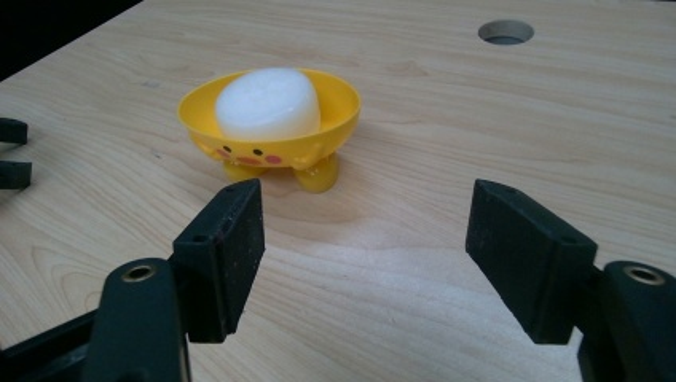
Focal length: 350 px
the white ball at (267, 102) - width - 6.2 cm
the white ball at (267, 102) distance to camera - 20.6 cm
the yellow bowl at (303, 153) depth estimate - 20.4 cm
